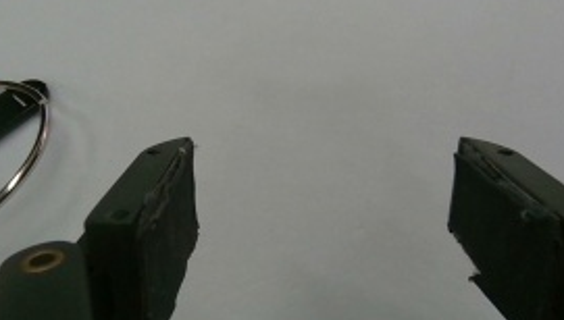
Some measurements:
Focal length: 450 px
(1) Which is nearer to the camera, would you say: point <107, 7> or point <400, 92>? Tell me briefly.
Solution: Between point <107, 7> and point <400, 92>, the one closer to the camera is point <400, 92>.
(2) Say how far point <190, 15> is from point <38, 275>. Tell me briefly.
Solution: Straight-line distance, point <190, 15> to point <38, 275>: 18.1 cm.
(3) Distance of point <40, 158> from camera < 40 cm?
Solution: yep
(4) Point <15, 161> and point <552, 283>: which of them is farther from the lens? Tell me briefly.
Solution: Of point <15, 161> and point <552, 283>, the one sitting further away is point <15, 161>.
